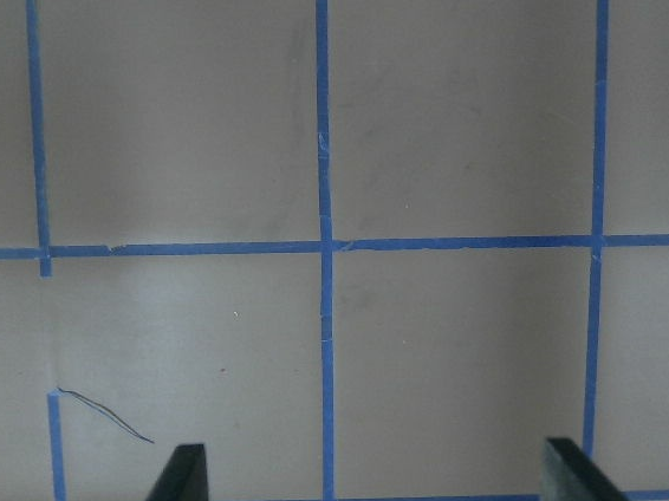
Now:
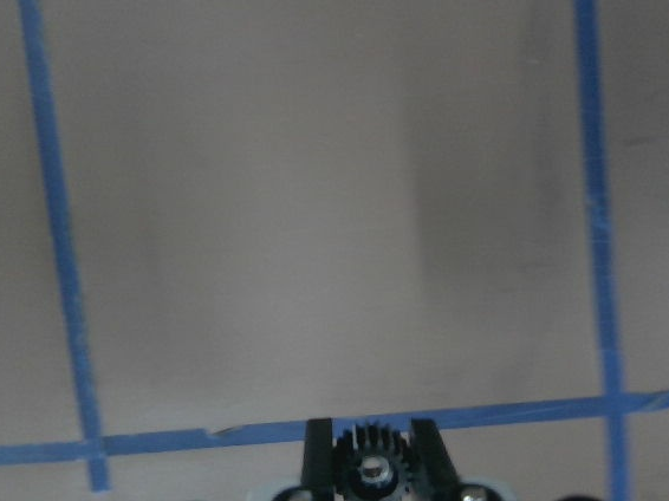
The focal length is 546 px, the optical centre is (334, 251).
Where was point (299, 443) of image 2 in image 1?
[157, 256]
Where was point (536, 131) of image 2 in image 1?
[289, 97]
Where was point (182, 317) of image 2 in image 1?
[98, 182]
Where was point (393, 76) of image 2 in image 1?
[217, 62]
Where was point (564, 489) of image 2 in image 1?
[300, 291]
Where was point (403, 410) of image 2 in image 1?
[214, 242]
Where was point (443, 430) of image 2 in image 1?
[235, 254]
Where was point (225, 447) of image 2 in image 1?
[117, 256]
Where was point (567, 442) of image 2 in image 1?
[302, 265]
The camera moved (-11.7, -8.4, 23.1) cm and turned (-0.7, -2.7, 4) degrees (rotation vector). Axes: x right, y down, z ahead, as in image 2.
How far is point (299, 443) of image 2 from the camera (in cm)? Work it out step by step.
In image 1: (157, 256)
Lens distortion: small
With the camera's turn undone = (157, 256) rotated by (0.7, 2.7, -4) degrees = (186, 261)
Parallax in y = 261 - 443 = -182 px
Pixels from centre = 261 - 251 = 10 px
Depth = (focal length * move down - pixels from centre * move ahead) / parallax = (546 * (-8.4) - 10 * 23.1) / (-182) = (-4586.4 - 231) / (-182) = -4817.4 / (-182) = 26.5 cm
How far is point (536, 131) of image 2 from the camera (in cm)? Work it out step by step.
In image 1: (289, 97)
Lens distortion: small
With the camera's turn undone = (289, 97) rotated by (0.7, 2.7, -4) degrees = (304, 93)
Parallax in x = 304 - 536 = -232 px
Pixels from centre = 304 - 334 = -30 px
Depth = (focal length * move right - pixels from centre * move ahead) / parallax = (546 * (-11.7) - (-30) * 23.1) / (-232) = (-6388.2 - (-693)) / (-232) = -5695.2 / (-232) = 24.5 cm
